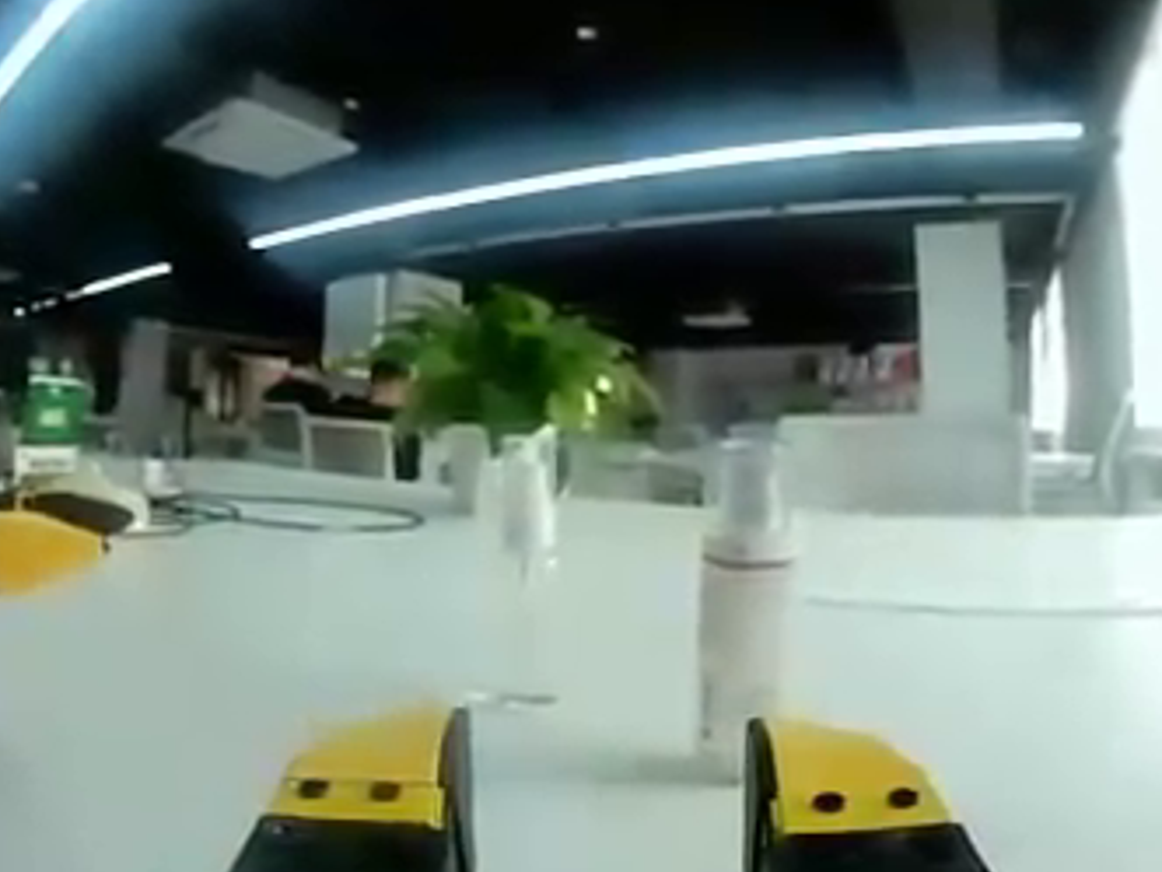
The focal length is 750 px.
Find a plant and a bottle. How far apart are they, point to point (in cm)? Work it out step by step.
Plant: pixel (505, 362), depth ≈ 93.7 cm
Bottle: pixel (747, 551), depth ≈ 25.1 cm
Difference across the image ≈ 21.7 cm
Depth difference = 93.7 - 25.1 = 68.6 cm
Total distance = √(difference across the image² + depth difference²) = √(21.7² + 68.6²) = 72.0 cm
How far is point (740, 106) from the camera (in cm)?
368.6
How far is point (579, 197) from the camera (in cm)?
483.2
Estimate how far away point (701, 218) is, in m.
4.923
